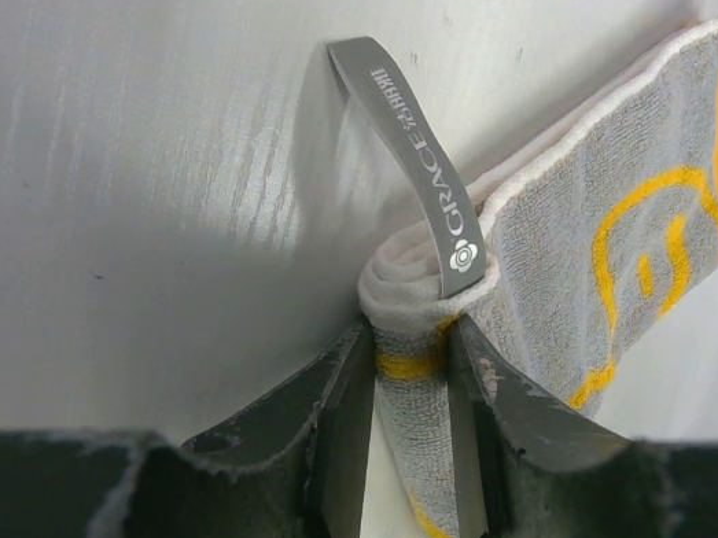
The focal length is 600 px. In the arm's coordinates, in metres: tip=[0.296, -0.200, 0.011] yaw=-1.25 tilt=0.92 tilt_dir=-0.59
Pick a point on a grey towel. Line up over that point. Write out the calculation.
Grey towel: at (591, 236)
Where the gripper would land: (406, 325)
Gap right in the picture ≈ 0.088 m
Gap up in the picture ≈ 0.001 m
Picture right, in the arm's axes = (cos(yaw), sin(yaw)) = (cos(-1.25), sin(-1.25)) = (0.315, -0.949)
Picture up, in the arm's axes = (-sin(yaw), cos(yaw)) = (0.949, 0.315)
Move = gap right × picture right + gap up × picture up = 0.088 × (0.315, -0.949) + 0.001 × (0.949, 0.315) = (0.029, -0.083) m
New position = tip + move = (0.296, -0.200) + (0.029, -0.083) = (0.325, -0.283) m
Distance to move = √(0.029² + (-0.083)²) = 0.088 m
Lined up already (within 0.02 m)? 0.088 ≥ 0.02, so no
